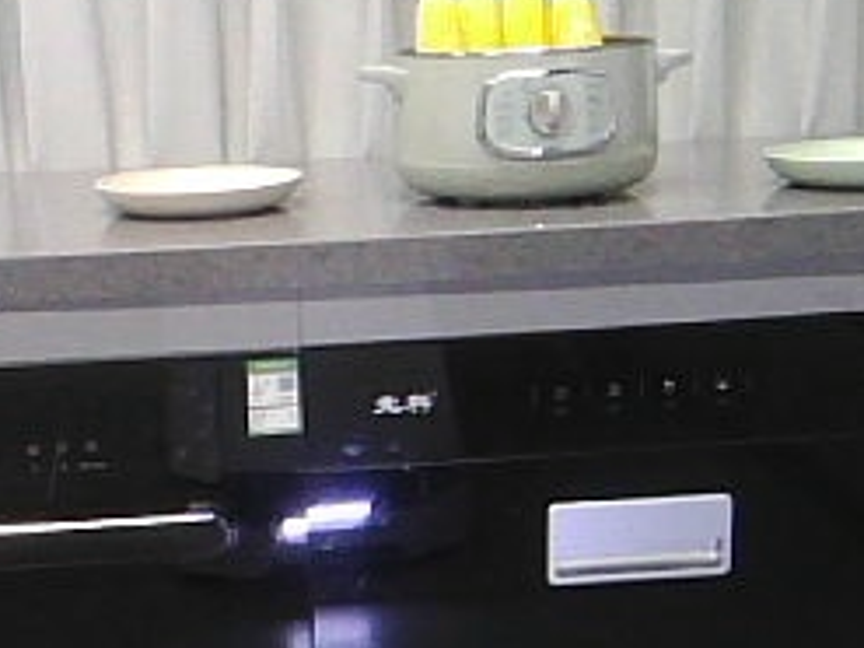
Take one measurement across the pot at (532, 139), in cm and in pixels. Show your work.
Real size ≈ 12.7 cm
Edge pixels: (525, 51), (537, 201)
Size in the image = √((537 - 525)² + (201 - 51)²) = 150 px
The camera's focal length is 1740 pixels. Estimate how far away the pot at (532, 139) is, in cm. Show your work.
Distance from the camera = focal length × real size / size in the image = 1740 × 12.7 / 150 = 147.3 cm
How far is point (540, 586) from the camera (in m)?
1.534
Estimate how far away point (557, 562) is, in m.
1.528
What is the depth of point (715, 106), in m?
2.036
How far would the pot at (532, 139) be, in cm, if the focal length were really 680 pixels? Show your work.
Distance from the camera = focal length × real size / size in the image = 680 × 12.7 / 150 = 57.6 cm
